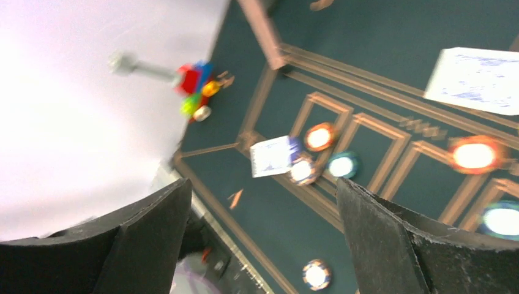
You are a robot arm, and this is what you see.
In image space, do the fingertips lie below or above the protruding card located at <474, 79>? Below
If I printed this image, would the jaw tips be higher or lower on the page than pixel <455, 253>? Higher
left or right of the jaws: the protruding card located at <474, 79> Right
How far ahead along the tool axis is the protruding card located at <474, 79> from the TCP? ~18.6 centimetres
